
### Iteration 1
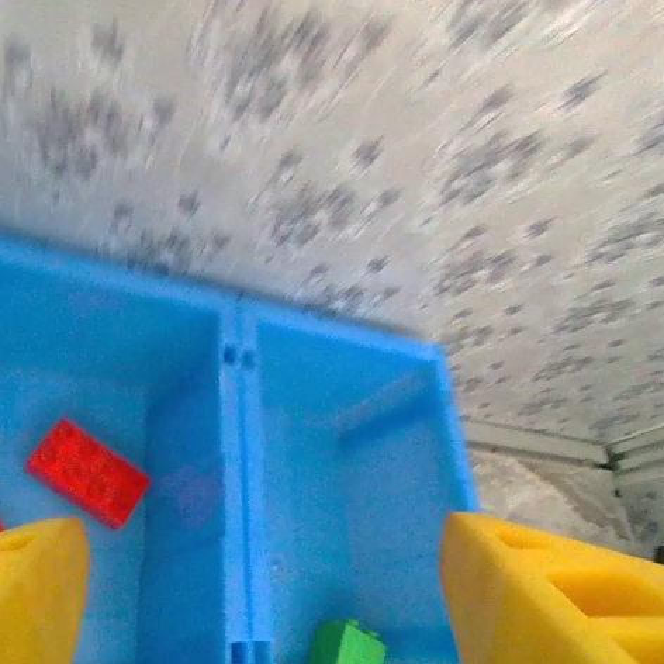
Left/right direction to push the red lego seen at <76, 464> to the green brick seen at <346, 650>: right.
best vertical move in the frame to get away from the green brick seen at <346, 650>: up

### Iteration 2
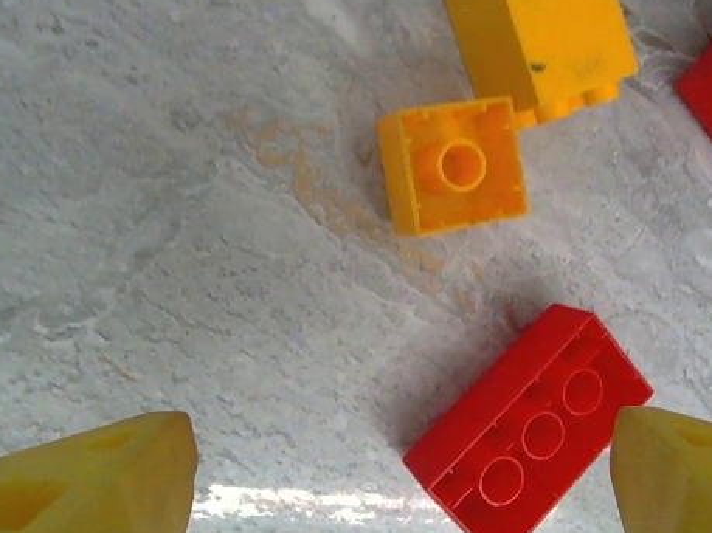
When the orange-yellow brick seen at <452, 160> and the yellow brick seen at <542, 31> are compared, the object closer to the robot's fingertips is the orange-yellow brick.
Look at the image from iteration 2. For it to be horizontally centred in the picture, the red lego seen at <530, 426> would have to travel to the left.
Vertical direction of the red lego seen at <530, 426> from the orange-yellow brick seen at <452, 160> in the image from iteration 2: down
